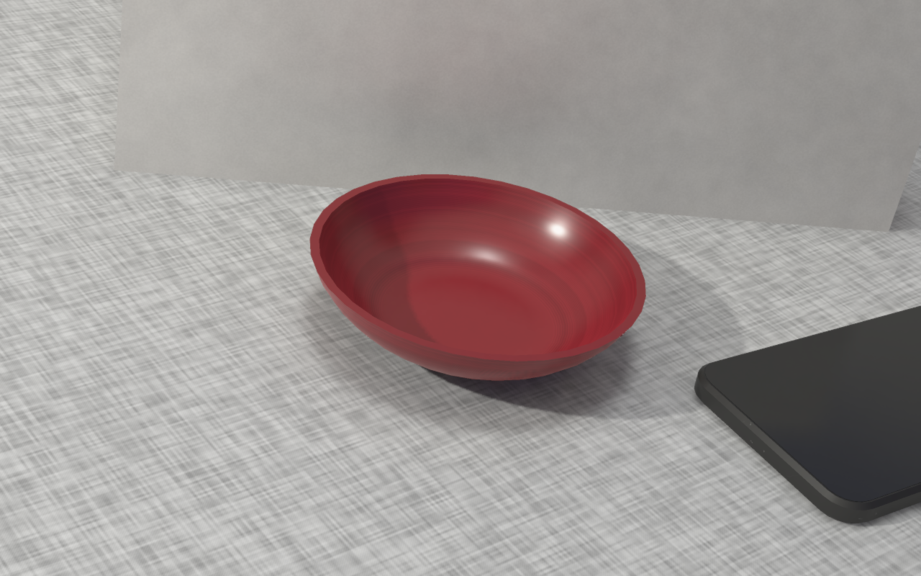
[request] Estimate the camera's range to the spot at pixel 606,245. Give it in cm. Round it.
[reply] 55 cm
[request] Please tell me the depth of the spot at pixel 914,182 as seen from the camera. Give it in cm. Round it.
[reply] 68 cm
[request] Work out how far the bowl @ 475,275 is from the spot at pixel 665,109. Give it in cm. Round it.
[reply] 10 cm
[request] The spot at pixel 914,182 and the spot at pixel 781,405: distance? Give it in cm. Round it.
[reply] 21 cm
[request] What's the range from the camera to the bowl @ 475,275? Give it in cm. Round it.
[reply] 55 cm
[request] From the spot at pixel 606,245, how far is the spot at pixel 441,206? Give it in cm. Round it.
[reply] 6 cm
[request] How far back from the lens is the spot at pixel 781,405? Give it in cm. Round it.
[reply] 51 cm
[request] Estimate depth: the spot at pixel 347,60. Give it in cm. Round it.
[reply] 57 cm
